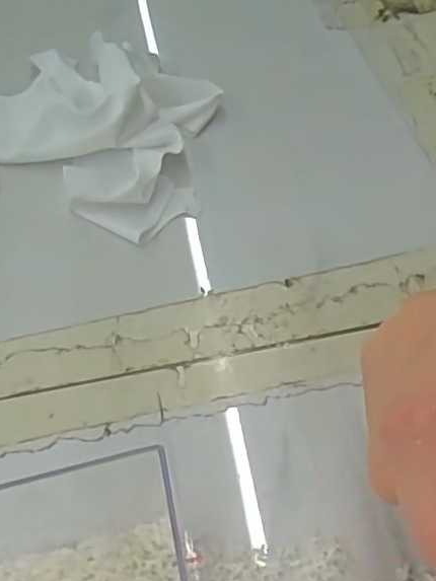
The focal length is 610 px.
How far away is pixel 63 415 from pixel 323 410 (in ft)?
0.37

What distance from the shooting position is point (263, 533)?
0.757ft

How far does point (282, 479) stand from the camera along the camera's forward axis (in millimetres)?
244

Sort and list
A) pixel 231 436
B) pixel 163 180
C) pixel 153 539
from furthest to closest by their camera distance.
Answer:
1. pixel 163 180
2. pixel 231 436
3. pixel 153 539

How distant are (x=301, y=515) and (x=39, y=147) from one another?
25.1 centimetres

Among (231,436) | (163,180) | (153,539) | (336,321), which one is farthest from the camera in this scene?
(163,180)

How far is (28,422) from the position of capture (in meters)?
0.27

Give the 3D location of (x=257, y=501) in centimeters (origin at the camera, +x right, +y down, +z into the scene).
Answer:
(1.5, 8.2, 23.8)

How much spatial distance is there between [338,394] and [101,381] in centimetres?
10.5

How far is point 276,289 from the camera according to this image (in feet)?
0.97

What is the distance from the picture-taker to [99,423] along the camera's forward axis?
26.3cm

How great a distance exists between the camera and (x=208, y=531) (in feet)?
0.77

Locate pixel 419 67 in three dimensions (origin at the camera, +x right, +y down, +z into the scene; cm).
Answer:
(12.6, -14.0, 38.6)

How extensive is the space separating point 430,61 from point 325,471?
0.28 m

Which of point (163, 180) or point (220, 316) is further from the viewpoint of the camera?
point (163, 180)

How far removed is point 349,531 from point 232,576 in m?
0.05

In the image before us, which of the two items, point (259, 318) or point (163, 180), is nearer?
point (259, 318)

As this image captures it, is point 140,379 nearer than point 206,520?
No

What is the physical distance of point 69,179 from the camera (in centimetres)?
32.8

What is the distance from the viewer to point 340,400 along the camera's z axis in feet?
0.85

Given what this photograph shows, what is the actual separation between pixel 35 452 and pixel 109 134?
185 mm

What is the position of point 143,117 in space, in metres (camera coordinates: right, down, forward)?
(-0.044, -0.103, 0.361)

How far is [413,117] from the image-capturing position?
1.191 ft
